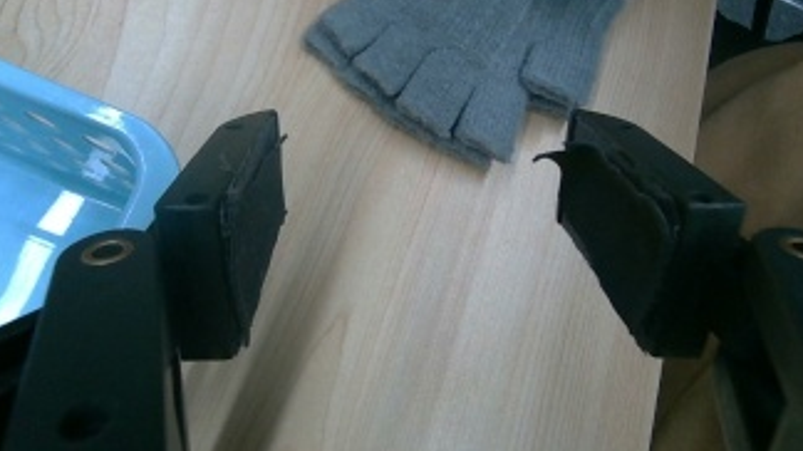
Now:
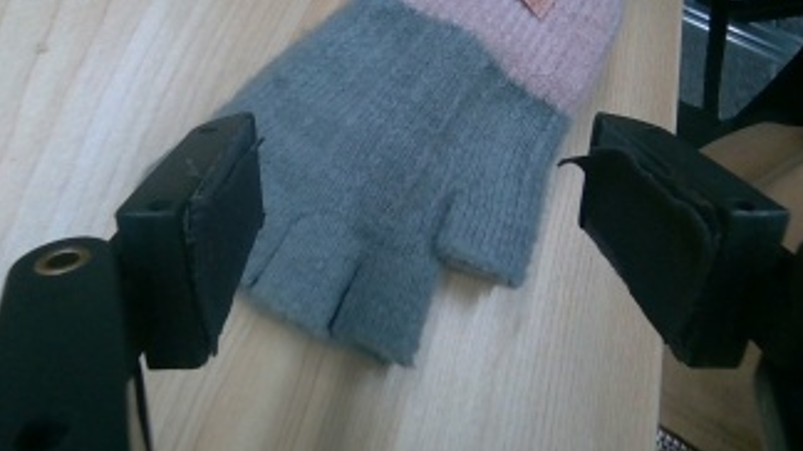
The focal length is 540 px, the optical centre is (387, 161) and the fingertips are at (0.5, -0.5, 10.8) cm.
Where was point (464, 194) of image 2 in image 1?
[542, 43]
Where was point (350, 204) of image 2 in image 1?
[470, 43]
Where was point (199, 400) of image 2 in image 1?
[354, 181]
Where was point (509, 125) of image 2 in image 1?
out of view
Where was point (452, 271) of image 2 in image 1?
[532, 104]
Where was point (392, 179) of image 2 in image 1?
[501, 27]
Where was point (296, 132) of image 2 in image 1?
out of view
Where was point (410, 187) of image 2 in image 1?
[511, 34]
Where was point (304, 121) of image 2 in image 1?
out of view
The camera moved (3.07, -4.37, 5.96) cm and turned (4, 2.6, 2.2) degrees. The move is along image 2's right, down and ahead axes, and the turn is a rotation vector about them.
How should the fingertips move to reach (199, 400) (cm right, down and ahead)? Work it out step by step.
In image 1: (354, 181)
Lens distortion: small
With the camera's turn undone = (354, 181) rotated by (-4, -2.6, -2.2) degrees = (331, 221)
Shift in y = 221 − 400 = -179 px
Pixels from centre = 221 − 161 = 60 px
Depth = (focal length × move down − pixels from centre × move ahead) ÷ shift = (540 × (-4.37) − 60 × 5.96) ÷ (-179) = (-2359.8 − 357.6) ÷ (-179) = -2717.4 ÷ (-179) = 15.2 cm
Right of the camera = (x − centre x) × depth ÷ focal length = (199 − 387) × 15.2 ÷ 540 = -5.3 cm
Down from the camera = (y − centre y) × depth ÷ focal length = (400 − 161) × 15.2 ÷ 540 = 6.7 cm
From the fingertips = (right, down, depth) − fingertips = (-5.3, 6.7, 15.2) − (0.5, -0.5, 10.8) = (-5.8, 7.2, 4.4) cm
If I closed now, would that point be between the fingertips? no
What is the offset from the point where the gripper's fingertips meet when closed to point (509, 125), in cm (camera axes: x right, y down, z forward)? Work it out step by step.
In image 1: out of view, so can't triangulate
Depth by eye ≈ 19.3 cm
Right of the camera = (x − centre x) × depth ÷ focal length = (509 − 387) × 19.3 ÷ 540 = 4.4 cm
Down from the camera = (y − centre y) × depth ÷ focal length = (125 − 161) × 19.3 ÷ 540 = -1.3 cm
From the fingertips = (right, down, depth) − fingertips = (4.4, -1.3, 19.3) − (0.5, -0.5, 10.8) = (3.9, -0.8, 8.5) cm
If I closed now, would that point be between the fingertips? no
